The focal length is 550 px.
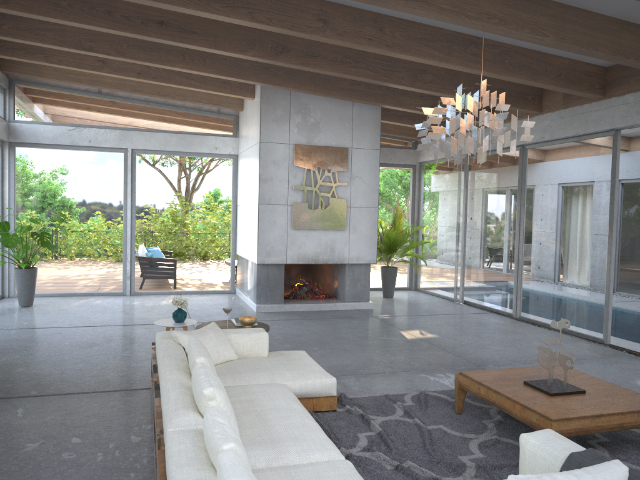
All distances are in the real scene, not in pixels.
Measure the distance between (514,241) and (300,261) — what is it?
3.45 metres

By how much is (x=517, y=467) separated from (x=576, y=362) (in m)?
3.14

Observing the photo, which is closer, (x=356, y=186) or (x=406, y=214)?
(x=356, y=186)

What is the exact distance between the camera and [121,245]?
10.1 m

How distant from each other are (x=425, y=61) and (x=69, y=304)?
674 centimetres

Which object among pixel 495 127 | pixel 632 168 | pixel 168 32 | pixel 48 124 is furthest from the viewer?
pixel 632 168

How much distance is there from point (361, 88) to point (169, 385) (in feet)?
20.5

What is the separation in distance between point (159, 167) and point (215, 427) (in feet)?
28.1

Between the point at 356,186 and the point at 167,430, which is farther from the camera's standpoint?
the point at 356,186

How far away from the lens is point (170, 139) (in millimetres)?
10256

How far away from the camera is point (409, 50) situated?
613cm

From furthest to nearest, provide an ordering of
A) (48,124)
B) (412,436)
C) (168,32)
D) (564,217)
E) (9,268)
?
(48,124) → (9,268) → (564,217) → (168,32) → (412,436)

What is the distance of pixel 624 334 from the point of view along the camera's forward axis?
8123 mm

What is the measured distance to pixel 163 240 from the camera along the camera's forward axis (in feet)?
34.0

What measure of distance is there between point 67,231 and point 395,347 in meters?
6.10

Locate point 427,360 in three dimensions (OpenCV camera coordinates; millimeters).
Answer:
(1175, 1326, 6075)

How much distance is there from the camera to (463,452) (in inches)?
146

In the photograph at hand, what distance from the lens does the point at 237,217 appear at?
10.6m

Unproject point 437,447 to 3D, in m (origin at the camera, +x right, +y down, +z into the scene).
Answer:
(0.80, 1.41, 3.77)

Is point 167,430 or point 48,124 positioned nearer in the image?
point 167,430

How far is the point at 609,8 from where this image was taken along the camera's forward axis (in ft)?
17.4

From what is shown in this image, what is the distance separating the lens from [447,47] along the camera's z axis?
627 cm

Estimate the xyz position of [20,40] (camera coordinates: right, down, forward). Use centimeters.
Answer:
(-384, -255, 710)
